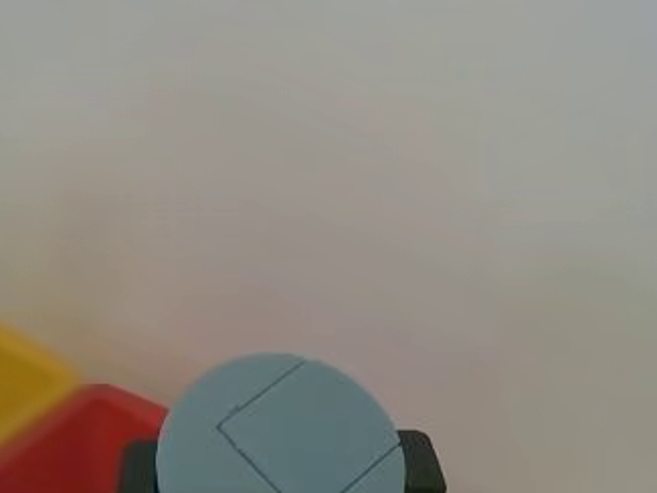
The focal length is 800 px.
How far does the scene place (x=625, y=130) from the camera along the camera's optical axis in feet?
0.823

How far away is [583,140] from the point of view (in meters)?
0.259

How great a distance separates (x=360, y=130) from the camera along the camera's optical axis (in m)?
0.302

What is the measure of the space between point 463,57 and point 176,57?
129 mm

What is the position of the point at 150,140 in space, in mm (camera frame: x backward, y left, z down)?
(-367, 83, -49)

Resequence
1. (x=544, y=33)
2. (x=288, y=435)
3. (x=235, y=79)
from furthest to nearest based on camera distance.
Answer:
(x=235, y=79)
(x=544, y=33)
(x=288, y=435)

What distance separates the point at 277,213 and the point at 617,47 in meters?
0.154

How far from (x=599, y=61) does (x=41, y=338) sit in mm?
359

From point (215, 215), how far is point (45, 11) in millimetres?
124

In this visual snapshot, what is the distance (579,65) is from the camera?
24.9 cm

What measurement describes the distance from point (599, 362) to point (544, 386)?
0.084ft

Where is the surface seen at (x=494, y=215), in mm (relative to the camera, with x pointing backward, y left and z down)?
(-289, -57, -11)

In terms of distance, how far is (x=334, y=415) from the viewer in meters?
0.160

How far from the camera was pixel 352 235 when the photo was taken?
329 millimetres

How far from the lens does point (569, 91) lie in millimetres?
255

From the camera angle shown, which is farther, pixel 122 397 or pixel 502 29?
pixel 122 397

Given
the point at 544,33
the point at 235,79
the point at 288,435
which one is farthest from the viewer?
the point at 235,79

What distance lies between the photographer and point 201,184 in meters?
0.363

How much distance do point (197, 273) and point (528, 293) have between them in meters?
0.167

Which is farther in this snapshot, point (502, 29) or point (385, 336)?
point (385, 336)

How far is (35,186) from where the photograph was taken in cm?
41.9

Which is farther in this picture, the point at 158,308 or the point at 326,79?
the point at 158,308

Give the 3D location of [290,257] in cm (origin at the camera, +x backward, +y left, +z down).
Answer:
(-35.4, 1.8, 0.5)
